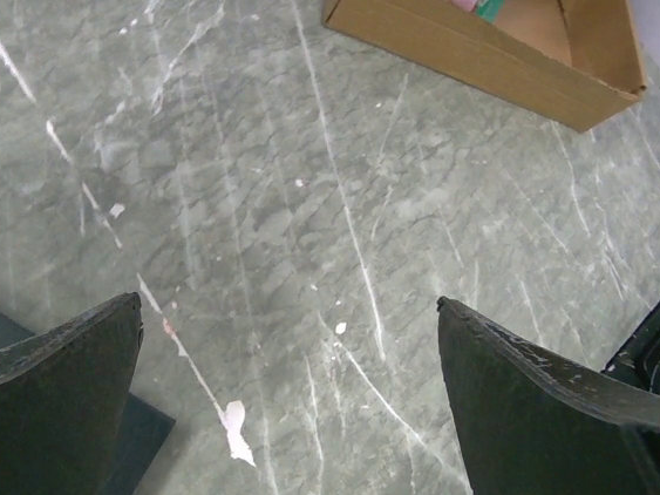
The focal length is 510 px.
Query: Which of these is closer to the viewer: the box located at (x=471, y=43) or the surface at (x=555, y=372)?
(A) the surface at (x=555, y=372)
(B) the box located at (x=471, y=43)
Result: (A) the surface at (x=555, y=372)
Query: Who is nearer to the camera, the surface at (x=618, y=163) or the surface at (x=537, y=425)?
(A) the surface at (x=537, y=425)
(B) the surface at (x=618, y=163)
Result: (A) the surface at (x=537, y=425)
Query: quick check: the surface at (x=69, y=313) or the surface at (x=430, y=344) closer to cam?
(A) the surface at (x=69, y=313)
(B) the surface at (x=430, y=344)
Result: (A) the surface at (x=69, y=313)
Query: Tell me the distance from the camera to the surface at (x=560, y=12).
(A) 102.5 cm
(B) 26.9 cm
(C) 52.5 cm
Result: (C) 52.5 cm
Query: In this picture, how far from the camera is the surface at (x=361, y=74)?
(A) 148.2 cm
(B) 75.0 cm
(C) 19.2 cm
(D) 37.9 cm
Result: (D) 37.9 cm
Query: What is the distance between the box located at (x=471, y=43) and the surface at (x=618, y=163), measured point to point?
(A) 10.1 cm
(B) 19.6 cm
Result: (B) 19.6 cm
